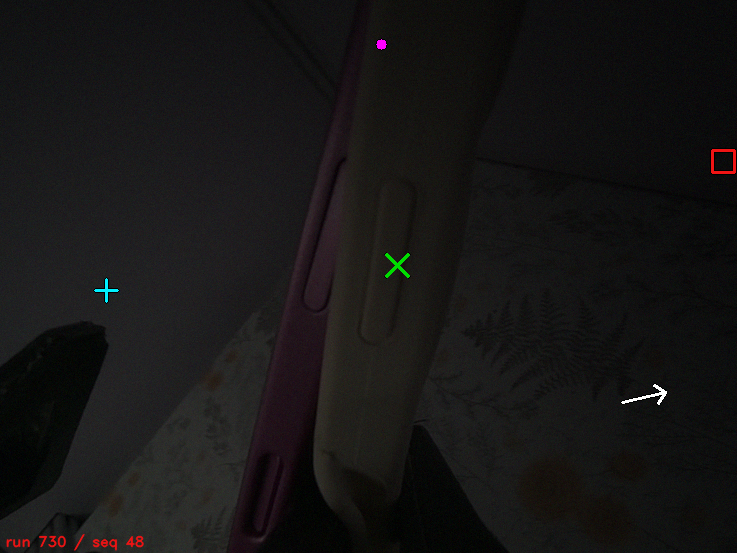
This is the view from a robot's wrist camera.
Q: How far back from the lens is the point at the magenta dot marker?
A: The estimated depth of the point at the magenta dot marker from the camera is 4.4 cm.
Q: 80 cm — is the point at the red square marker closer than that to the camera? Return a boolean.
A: True
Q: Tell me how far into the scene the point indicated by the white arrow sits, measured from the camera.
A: The point indicated by the white arrow appears at a camera distance of 34.3 cm.
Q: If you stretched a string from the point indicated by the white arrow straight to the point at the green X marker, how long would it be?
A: In the real scene, the point indicated by the white arrow and the point at the green X marker are separated by 36.6 cm, point to point.
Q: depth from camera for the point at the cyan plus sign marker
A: The range from the camera to the point at the cyan plus sign marker is 64.4 cm.
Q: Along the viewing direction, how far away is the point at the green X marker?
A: The distance between the lens and the point at the green X marker is 5.2 cm.
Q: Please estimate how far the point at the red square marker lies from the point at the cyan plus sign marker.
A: The distance separating the point at the red square marker and the point at the cyan plus sign marker is roughly 67.7 cm.
